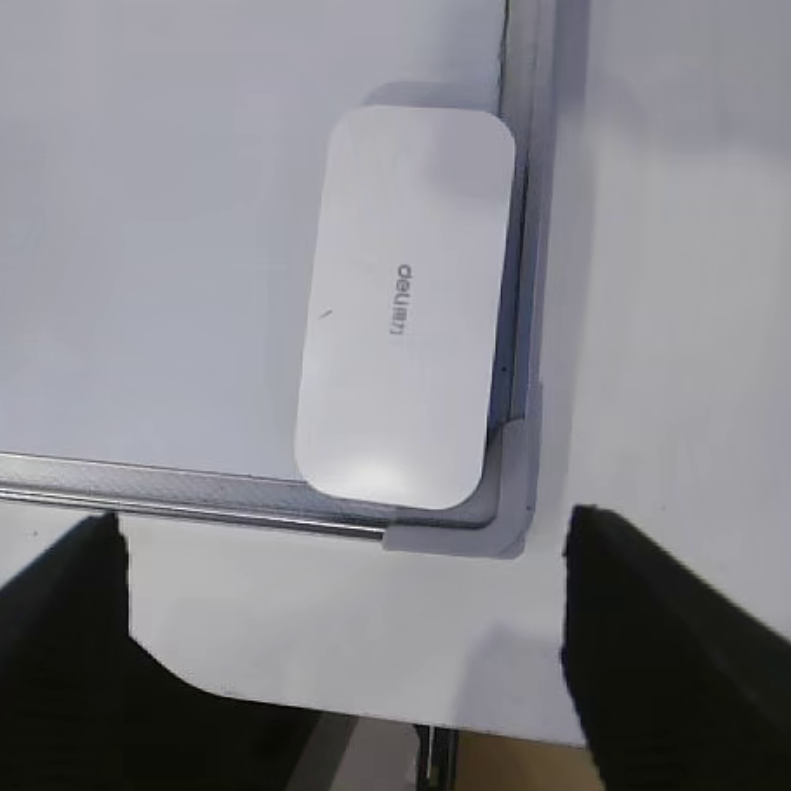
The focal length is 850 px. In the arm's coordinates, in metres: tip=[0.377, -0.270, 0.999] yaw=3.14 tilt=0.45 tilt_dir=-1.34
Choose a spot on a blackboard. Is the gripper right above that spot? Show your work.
Blackboard: pixel (53, 209)
Going straight down, the gripper lands at: (386, 470)
Error right in the picture ≈ -0.129 m
Error up in the picture ≈ 0.097 m
Picture right, in the arm's axes = (cos(yaw), sin(yaw)) = (cos(3.14), sin(3.14)) = (-1.000, 0.002)
Picture up, in the arm's axes = (-sin(yaw), cos(yaw)) = (-0.002, -1.000)
Move = error right × picture right + error up × picture up = -0.129 × (-1.000, 0.002) + 0.097 × (-0.002, -1.000) = (0.129, -0.097) m
Goal = tip + move = (0.377, -0.270) + (0.129, -0.097) = (0.506, -0.367) m
Distance to move = √(0.129² + (-0.097)²) = 0.161 m
Lined up (within 0.02 m)? 0.161 ≥ 0.02, so no
